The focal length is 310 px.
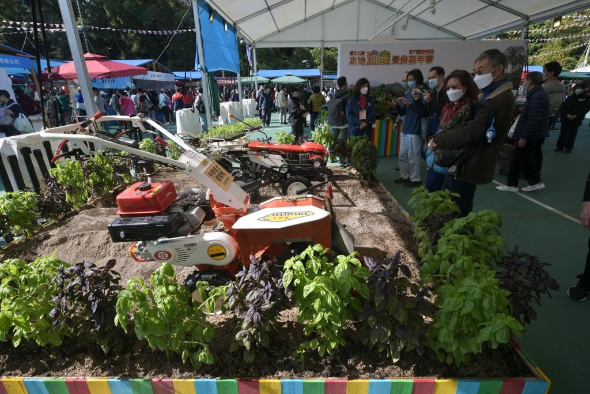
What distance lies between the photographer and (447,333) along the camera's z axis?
1.66 meters

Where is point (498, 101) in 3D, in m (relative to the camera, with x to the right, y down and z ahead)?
(1.65, -0.78, 2.51)

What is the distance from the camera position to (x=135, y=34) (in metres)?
34.5

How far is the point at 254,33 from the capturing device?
12.2m

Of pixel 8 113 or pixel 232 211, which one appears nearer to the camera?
pixel 232 211

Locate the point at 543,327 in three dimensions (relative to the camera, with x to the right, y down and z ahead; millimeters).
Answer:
(1915, 1007, 2381)

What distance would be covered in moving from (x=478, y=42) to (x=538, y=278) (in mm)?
8808

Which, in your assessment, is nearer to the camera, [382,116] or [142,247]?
[142,247]

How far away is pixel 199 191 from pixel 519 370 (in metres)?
2.83

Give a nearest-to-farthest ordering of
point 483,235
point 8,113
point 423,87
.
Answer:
point 483,235
point 423,87
point 8,113

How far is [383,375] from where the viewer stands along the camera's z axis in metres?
1.84

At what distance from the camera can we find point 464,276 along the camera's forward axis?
6.33 feet

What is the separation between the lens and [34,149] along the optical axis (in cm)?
436

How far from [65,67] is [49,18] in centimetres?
3097

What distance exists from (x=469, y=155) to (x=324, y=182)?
220cm

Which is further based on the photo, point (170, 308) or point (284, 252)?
point (284, 252)

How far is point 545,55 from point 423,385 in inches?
1642

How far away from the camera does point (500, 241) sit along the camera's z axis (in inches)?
83.9

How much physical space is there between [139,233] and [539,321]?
3.20 metres

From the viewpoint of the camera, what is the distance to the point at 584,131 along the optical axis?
12.0 m

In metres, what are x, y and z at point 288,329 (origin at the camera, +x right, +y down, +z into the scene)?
(-0.04, 0.94, 2.20)

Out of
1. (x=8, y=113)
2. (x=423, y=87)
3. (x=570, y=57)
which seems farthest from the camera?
(x=570, y=57)

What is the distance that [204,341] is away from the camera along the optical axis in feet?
6.37
